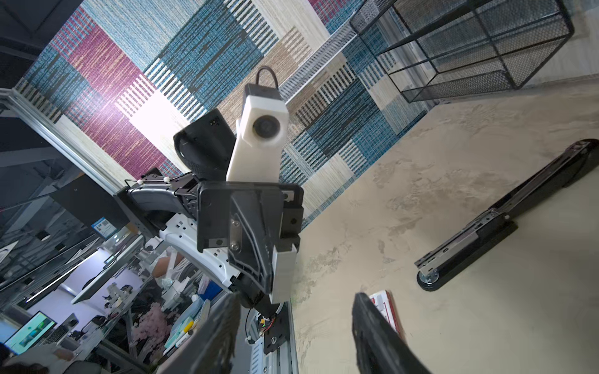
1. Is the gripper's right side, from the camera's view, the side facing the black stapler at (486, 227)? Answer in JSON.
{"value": "yes"}
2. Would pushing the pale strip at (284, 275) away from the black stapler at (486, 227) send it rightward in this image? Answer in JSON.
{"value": "no"}
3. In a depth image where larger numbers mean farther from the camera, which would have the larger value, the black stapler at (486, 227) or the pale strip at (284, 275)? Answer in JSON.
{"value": "the black stapler"}
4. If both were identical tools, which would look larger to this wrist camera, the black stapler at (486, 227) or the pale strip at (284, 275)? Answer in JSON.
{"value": "the pale strip"}
